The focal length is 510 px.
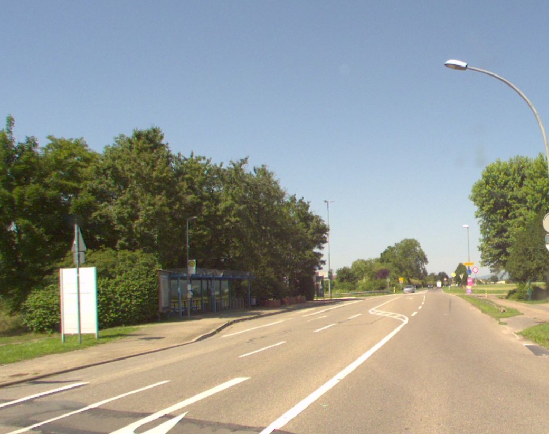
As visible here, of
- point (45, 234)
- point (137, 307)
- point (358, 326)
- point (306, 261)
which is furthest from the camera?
point (306, 261)

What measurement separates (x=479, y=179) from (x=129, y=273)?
35044 mm

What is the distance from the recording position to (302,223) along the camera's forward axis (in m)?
52.7

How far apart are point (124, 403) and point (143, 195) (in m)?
21.9

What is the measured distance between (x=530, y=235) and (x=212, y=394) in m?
35.3

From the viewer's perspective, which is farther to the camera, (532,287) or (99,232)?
(532,287)

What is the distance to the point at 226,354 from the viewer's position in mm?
13098

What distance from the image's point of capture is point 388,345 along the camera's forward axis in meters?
12.3

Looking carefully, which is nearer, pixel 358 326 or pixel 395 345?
pixel 395 345

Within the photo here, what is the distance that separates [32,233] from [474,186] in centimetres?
3699

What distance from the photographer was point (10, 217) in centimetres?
2733

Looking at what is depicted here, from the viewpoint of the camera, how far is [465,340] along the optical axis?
12.8 m

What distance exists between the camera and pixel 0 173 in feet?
92.0

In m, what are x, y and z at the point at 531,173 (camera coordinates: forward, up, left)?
(42.63, 4.31, -22.81)

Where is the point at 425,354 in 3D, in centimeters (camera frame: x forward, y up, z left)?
(1040, -287, -315)

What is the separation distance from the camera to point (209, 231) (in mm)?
35372

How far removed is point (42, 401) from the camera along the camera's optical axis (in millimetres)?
8885

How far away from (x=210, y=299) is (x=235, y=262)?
3286mm

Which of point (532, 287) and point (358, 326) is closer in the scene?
point (358, 326)

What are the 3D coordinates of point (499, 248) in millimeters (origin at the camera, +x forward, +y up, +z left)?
(47239, -2750, -21936)

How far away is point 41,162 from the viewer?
106ft

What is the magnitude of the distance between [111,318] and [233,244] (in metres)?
12.5

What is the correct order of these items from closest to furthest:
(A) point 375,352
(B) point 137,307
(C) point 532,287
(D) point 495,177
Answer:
1. (A) point 375,352
2. (B) point 137,307
3. (C) point 532,287
4. (D) point 495,177
